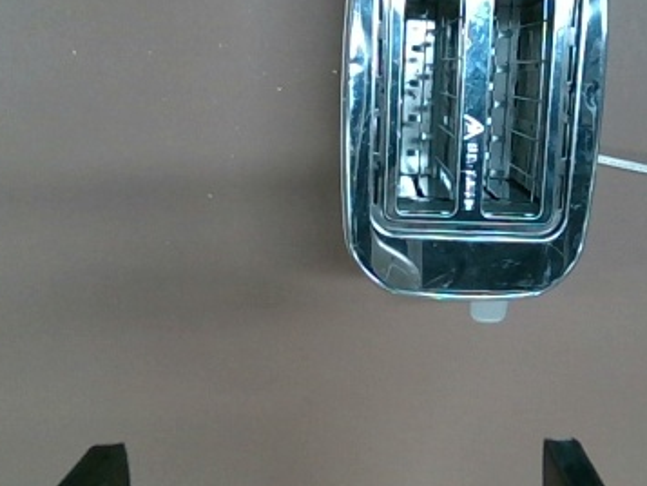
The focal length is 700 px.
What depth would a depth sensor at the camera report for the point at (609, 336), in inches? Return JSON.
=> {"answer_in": 24.3}
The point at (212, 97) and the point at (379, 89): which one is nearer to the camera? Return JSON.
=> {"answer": "point at (379, 89)"}
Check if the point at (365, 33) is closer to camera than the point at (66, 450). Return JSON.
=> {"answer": true}
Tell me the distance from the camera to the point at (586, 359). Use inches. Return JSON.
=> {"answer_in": 24.6}
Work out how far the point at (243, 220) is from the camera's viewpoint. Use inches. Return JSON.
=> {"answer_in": 24.3}
